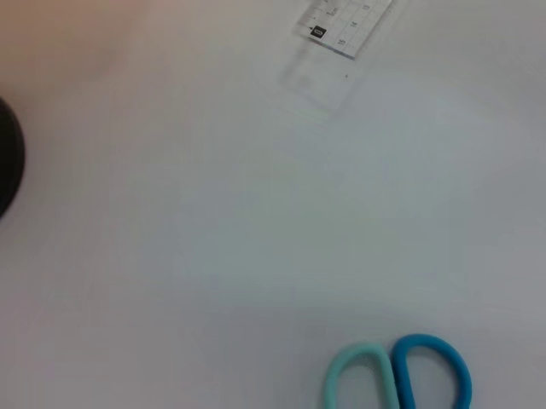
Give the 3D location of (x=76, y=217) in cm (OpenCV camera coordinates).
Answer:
(-7.7, 0.4, 21.0)

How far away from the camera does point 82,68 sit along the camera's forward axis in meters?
0.23

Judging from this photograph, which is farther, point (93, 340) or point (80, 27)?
point (80, 27)

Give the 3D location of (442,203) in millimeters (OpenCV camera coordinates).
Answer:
(70, -1, 209)

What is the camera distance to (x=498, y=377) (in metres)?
0.19

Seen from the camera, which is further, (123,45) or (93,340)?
(123,45)

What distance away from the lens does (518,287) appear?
0.20 metres

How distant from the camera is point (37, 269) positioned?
205 mm

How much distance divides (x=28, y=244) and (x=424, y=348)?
158 mm

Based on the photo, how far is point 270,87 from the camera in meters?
0.22

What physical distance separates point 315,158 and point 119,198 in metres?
0.08

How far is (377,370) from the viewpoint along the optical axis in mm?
192

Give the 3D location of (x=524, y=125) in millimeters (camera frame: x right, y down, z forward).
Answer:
(106, -34, 216)

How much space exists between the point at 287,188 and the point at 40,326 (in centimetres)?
10.9

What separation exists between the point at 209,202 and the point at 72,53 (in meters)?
0.09

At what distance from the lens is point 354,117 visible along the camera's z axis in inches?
8.60

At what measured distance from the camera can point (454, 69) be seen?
8.78 inches

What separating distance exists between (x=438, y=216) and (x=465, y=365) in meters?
0.06

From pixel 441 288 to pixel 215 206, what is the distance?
3.69 inches

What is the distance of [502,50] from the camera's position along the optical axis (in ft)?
0.74
